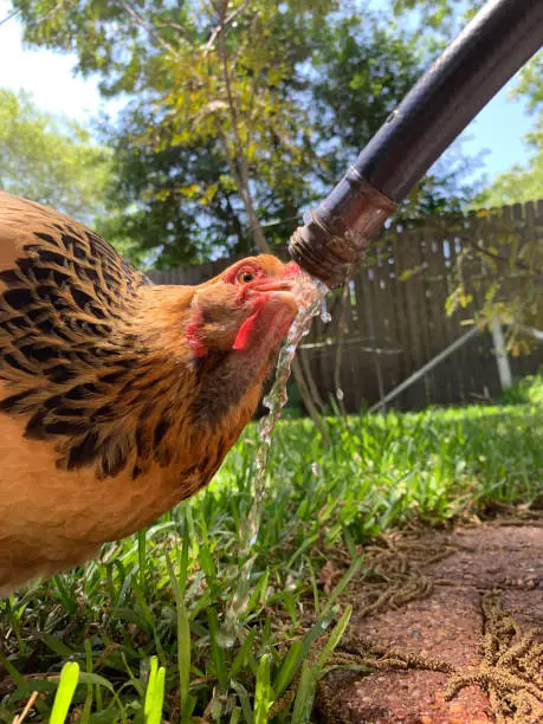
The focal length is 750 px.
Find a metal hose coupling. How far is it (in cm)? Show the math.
Location: (340, 228)
Edge pixels: (308, 271), (372, 186)
Apparent size = sqrt((372 - 308)^2 + (271 - 186)^2) = 106 px
Real size ≈ 4.2 cm
Depth = focal length * real size / apparent size = 750 * 4.2 / 106 = 29.7 cm
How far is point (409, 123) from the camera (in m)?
0.282
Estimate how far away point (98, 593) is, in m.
0.392
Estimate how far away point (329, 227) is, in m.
0.297
